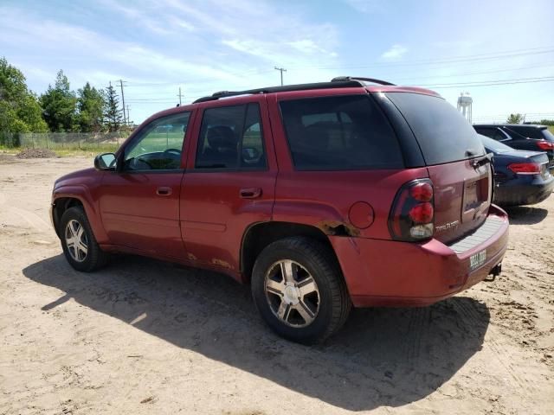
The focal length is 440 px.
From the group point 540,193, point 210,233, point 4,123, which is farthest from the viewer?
point 4,123

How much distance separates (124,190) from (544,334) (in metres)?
4.02

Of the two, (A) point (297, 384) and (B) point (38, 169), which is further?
(B) point (38, 169)

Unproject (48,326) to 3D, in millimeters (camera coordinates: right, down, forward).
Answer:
(-1990, 1039, 3852)

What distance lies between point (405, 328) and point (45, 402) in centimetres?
267

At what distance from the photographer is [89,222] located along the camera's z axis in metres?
5.07

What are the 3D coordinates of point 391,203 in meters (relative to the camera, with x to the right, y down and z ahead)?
(0.73, -0.02, 2.82)

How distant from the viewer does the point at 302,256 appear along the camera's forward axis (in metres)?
3.21

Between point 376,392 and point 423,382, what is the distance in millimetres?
335

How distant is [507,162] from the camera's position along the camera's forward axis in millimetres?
7547

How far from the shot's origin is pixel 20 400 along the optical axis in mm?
2801

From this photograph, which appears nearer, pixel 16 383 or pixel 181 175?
pixel 16 383

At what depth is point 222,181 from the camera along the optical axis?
3.73 metres

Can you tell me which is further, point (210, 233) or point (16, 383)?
point (210, 233)

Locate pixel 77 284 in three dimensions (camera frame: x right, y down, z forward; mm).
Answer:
(-2218, 852, 4906)

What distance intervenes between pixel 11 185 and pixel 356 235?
14.8 m

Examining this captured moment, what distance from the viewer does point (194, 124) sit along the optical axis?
4086 millimetres

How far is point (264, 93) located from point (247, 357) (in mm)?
2104

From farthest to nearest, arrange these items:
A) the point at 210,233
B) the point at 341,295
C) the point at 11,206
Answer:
the point at 11,206
the point at 210,233
the point at 341,295

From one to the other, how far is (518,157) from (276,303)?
589 cm

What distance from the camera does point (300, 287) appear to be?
3303 millimetres

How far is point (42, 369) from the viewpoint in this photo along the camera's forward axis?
10.4ft

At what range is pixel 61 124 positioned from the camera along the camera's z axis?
2832 inches
